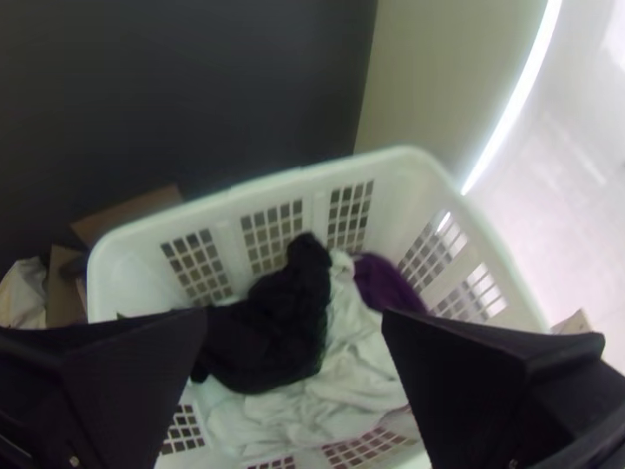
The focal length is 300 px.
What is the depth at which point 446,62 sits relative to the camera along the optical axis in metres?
0.626

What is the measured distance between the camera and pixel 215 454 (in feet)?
1.094

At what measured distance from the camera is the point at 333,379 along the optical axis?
0.422m

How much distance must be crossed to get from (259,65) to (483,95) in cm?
65.3

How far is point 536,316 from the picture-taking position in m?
0.318

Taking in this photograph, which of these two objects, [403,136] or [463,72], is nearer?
[463,72]

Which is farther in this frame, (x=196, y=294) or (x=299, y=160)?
(x=299, y=160)

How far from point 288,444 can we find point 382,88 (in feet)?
3.392

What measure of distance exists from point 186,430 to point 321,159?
1115mm

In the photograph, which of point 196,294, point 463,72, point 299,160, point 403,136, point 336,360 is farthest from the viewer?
point 299,160

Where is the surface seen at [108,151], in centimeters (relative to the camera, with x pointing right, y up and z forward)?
(-67.8, 28.4, 80.5)

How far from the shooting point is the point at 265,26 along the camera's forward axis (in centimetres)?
72.1

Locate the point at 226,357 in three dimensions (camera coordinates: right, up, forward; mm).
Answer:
(-127, -183, 406)

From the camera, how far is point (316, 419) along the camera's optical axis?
38.1cm

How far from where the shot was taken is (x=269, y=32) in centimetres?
74.3

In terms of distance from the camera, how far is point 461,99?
2.071ft

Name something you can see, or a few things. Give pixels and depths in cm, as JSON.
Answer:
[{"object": "clothes", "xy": [270, 333], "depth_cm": 43.0}]

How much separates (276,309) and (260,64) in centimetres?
75.4
